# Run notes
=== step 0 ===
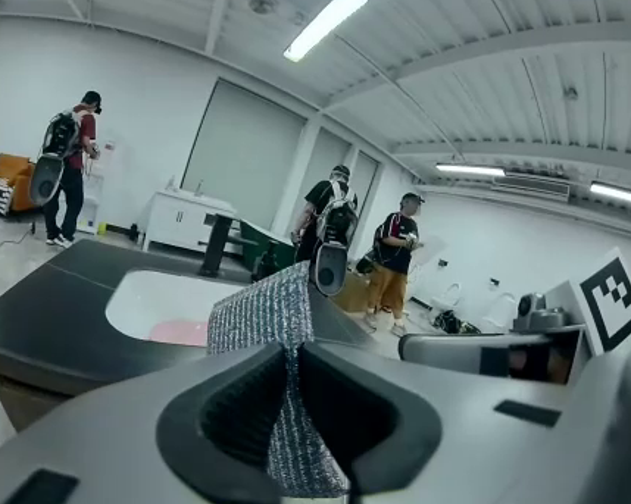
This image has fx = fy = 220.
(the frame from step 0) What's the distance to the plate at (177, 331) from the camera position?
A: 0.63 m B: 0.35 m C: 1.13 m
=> B
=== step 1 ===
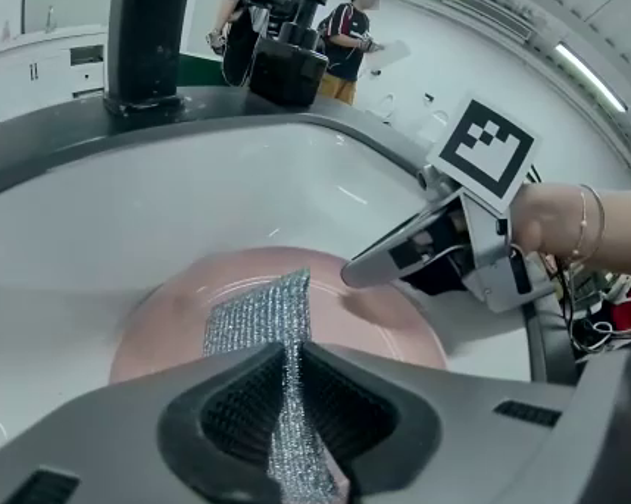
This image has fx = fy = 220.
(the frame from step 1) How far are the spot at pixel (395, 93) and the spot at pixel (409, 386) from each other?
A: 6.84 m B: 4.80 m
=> B
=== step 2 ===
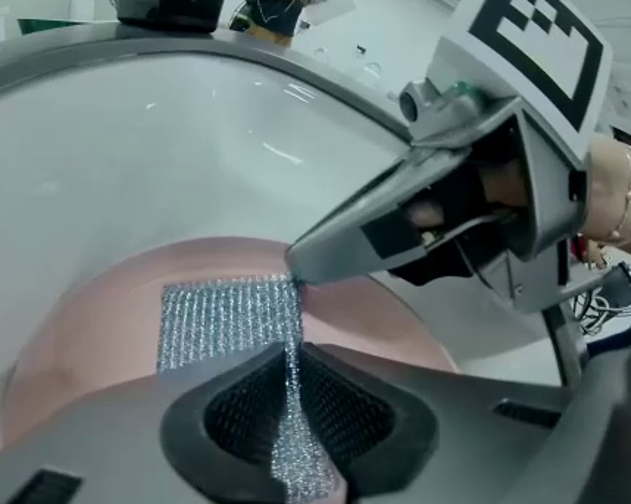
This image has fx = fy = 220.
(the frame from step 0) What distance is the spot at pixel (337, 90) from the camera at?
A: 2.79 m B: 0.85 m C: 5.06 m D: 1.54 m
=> A
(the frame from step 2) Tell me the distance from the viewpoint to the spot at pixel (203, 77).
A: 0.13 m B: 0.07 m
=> A
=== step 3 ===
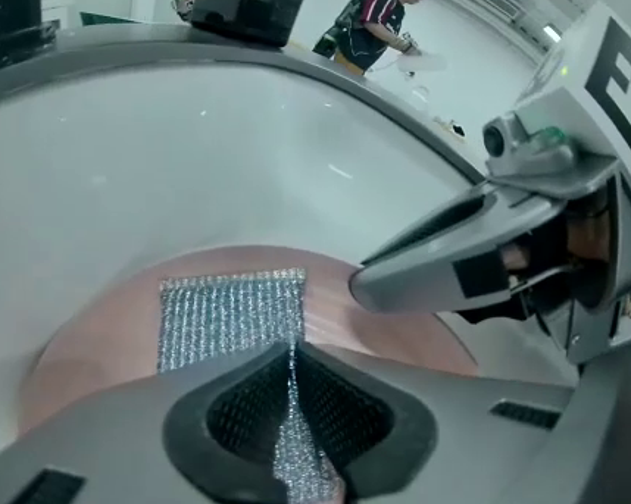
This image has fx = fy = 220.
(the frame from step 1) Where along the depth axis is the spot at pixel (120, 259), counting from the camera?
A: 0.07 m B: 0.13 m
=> B
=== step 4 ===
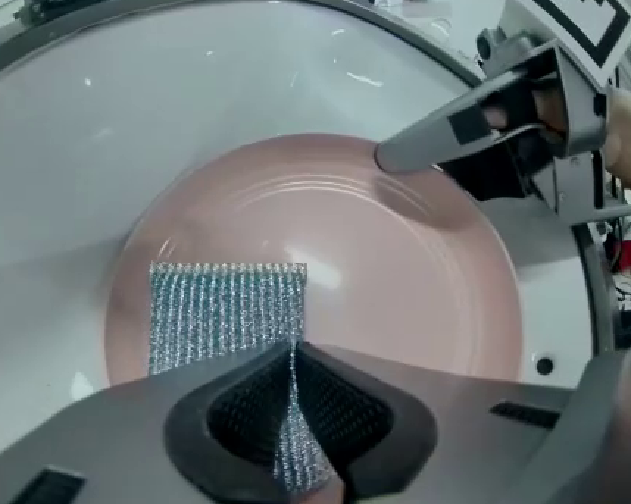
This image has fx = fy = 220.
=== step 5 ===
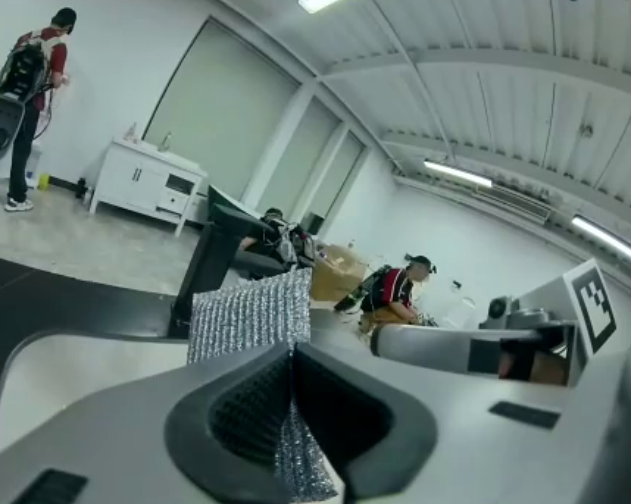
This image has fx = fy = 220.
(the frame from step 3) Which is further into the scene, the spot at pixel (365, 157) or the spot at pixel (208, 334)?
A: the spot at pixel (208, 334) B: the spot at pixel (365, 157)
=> B
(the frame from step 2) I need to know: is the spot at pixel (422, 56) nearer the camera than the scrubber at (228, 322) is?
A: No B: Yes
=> A
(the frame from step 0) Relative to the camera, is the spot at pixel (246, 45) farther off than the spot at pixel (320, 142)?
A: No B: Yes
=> A
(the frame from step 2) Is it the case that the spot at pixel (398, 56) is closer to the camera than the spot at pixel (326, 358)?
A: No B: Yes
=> A
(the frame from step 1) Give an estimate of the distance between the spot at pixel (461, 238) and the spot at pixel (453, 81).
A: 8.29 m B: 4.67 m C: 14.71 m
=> B
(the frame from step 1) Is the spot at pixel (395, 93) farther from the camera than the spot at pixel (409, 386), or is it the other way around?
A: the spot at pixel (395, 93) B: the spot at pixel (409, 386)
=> A
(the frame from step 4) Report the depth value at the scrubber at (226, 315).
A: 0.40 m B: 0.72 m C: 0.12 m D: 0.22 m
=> C
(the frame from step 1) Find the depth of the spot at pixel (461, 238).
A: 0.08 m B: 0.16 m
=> B
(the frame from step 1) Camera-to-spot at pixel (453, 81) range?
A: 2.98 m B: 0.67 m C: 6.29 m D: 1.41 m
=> A
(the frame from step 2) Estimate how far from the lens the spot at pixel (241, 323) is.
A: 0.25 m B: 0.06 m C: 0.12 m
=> C
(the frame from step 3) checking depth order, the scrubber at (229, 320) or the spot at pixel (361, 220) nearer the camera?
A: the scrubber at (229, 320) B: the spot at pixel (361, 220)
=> A
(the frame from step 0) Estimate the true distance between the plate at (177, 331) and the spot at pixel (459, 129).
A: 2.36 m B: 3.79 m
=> B
